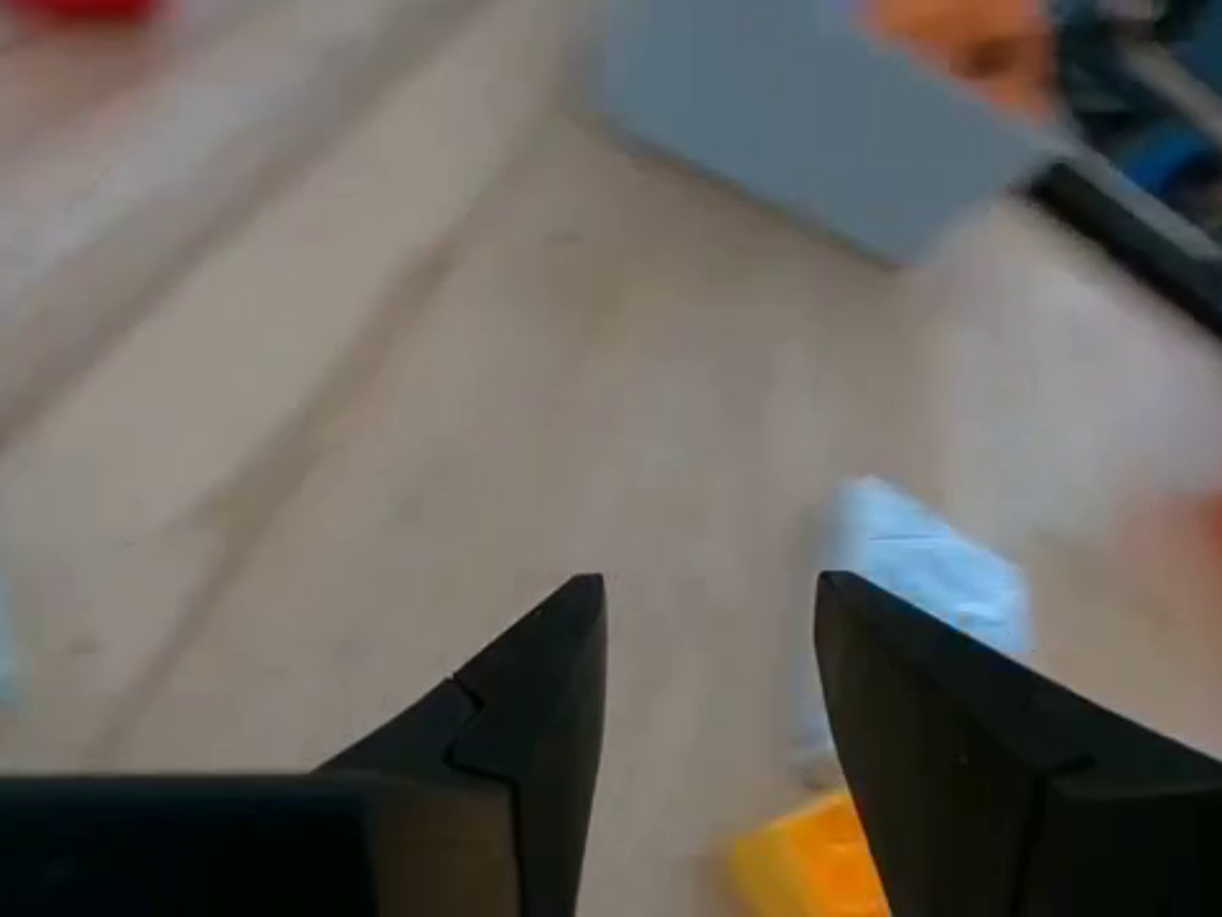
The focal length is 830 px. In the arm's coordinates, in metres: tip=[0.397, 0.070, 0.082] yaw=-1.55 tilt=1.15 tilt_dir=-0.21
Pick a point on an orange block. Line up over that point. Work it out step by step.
Orange block: pixel (803, 864)
Where the gripper would land: (495, 798)
Offset right in the image: about 0.058 m
Offset up in the image: about -0.010 m
Image right, in the arm's axes = (cos(yaw), sin(yaw)) = (cos(-1.55), sin(-1.55)) = (0.021, -1.000)
Image up, in the arm's axes = (-sin(yaw), cos(yaw)) = (1.000, 0.021)
Move = offset right * image right + offset up * image up = 0.058 * (0.021, -1.000) + (-0.010) * (1.000, 0.021) = (-0.009, -0.058) m
New position = tip + move = (0.397, 0.070) + (-0.009, -0.058) = (0.388, 0.012) m
Distance to move = sqrt((-0.009)^2 + (-0.058)^2) = 0.059 m
Lined up before moving (within 0.02 m)? 0.059 >= 0.02, so no
